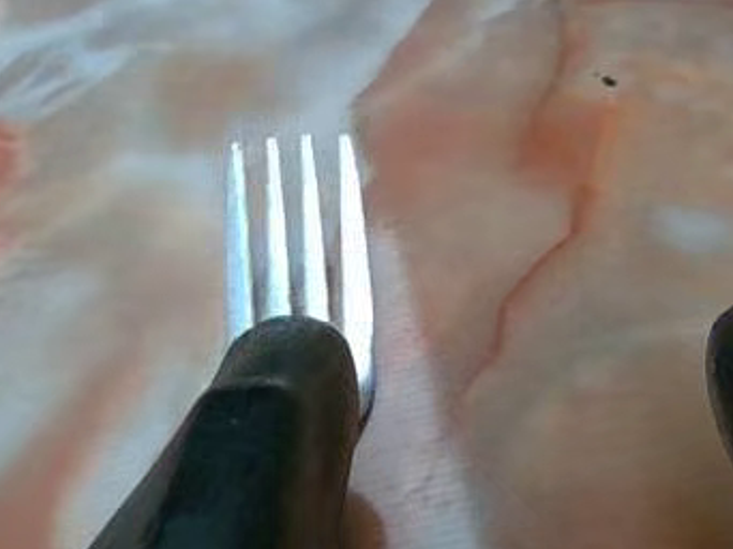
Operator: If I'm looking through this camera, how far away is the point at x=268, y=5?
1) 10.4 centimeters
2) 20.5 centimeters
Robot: 2)
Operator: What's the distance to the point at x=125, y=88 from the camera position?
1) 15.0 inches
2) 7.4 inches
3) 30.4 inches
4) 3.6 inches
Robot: 2)
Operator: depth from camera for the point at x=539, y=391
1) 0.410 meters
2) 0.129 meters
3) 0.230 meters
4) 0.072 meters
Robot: 2)
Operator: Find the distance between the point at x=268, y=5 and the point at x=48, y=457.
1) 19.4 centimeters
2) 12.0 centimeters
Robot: 2)
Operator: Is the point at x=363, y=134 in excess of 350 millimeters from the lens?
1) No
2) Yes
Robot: 1)
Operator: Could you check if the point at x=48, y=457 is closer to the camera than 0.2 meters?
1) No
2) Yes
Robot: 2)
